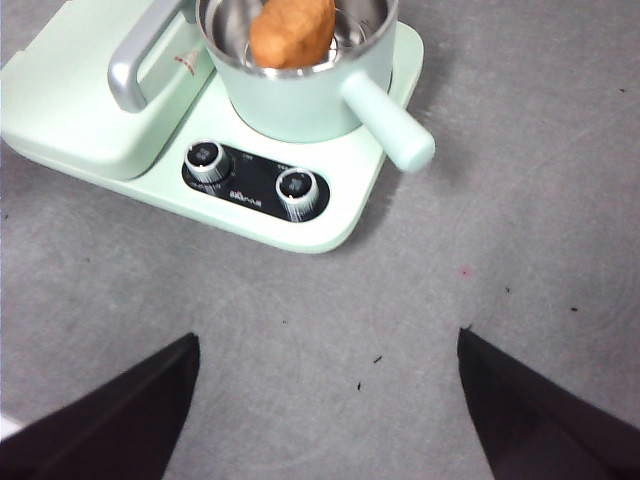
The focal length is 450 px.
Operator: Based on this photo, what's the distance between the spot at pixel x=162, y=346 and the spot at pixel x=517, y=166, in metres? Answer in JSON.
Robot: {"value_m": 0.364}
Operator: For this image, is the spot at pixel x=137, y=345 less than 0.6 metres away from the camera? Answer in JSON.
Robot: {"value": true}
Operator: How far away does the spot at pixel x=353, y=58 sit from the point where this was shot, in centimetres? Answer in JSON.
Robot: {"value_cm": 32.3}
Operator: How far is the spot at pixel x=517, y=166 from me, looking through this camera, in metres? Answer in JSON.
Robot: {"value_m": 0.433}
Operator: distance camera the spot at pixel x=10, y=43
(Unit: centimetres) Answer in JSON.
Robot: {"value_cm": 56.6}
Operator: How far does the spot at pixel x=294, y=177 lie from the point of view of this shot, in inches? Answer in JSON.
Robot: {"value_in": 14.3}
